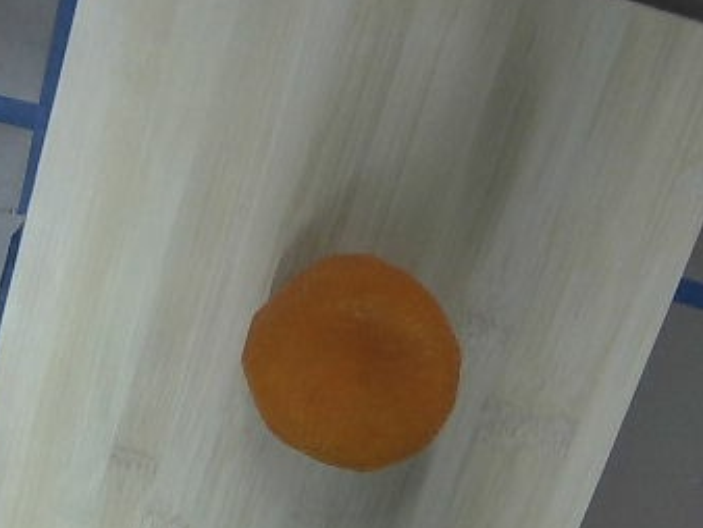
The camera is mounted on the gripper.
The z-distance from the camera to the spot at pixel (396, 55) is 35.0cm.
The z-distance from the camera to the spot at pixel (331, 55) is 34.7cm.
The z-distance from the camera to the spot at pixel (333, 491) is 38.1cm.
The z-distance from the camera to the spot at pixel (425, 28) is 34.9cm.
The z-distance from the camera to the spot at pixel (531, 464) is 38.7cm.
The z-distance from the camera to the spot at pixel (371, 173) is 35.7cm.
